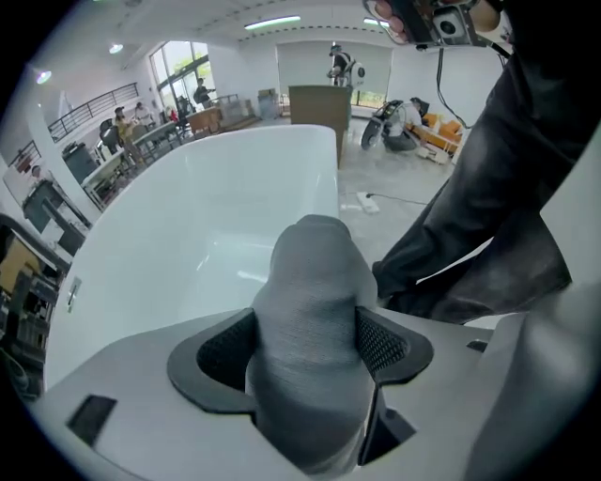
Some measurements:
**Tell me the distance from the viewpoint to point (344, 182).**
Approx. 124.9 centimetres

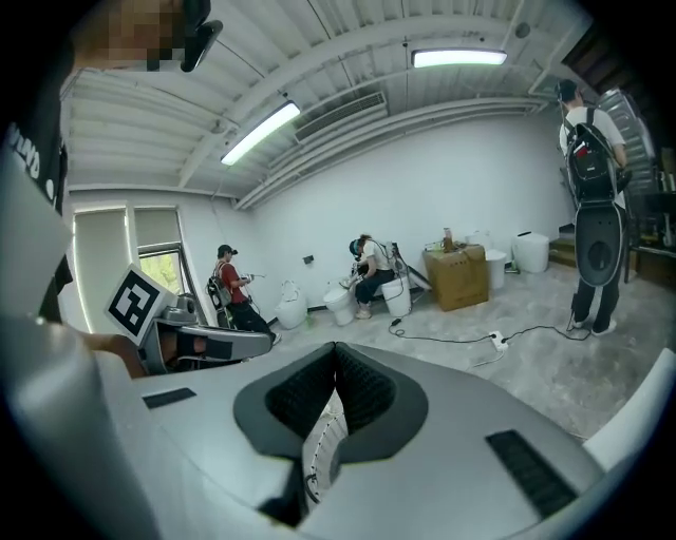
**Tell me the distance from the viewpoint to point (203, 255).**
Approx. 209.6 centimetres

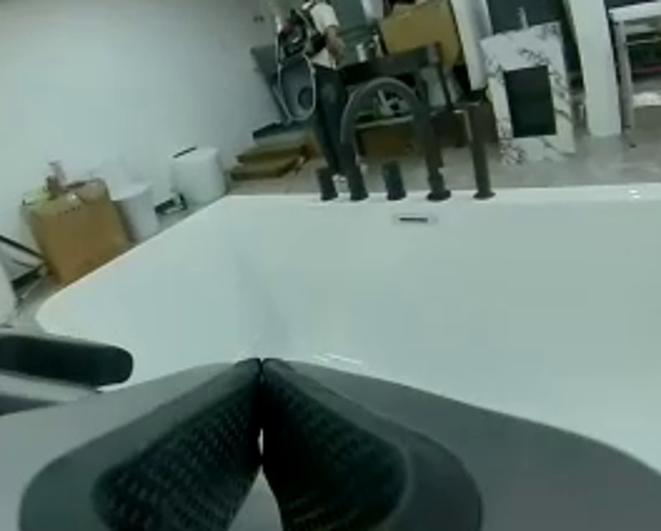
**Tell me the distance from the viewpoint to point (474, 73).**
Approx. 273.6 centimetres

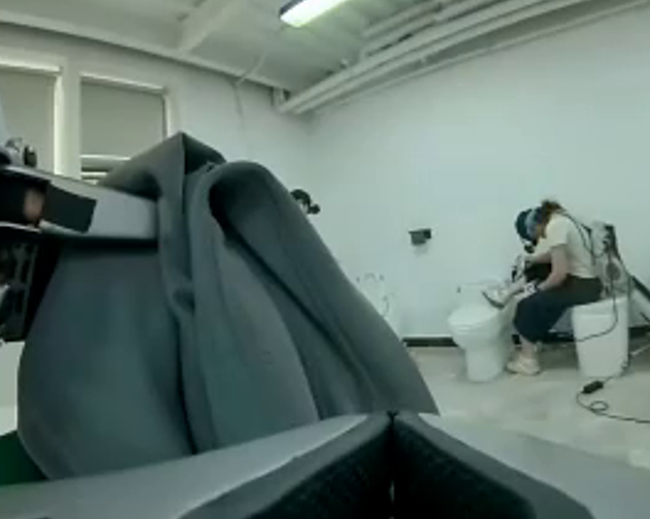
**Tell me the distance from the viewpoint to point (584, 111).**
Approx. 215.2 centimetres

